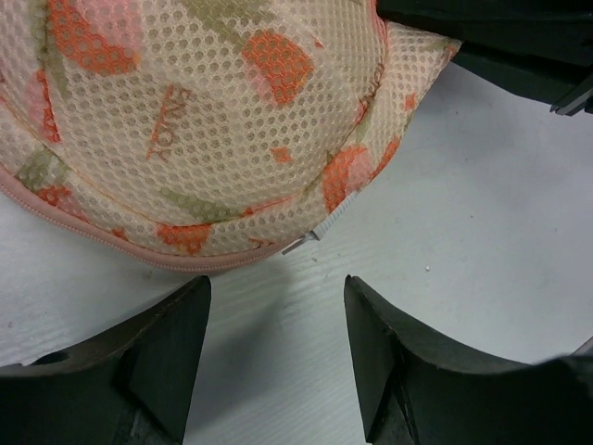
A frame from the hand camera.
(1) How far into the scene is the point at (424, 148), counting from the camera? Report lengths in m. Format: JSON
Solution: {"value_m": 0.21}
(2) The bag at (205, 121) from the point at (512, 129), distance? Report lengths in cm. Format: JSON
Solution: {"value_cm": 23}
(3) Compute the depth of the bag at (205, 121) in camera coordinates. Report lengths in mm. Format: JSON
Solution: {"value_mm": 112}
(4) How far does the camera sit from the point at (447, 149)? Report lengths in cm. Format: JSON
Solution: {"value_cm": 22}
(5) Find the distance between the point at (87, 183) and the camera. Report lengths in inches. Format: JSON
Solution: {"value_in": 4}
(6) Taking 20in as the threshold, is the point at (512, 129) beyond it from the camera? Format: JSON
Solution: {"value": false}
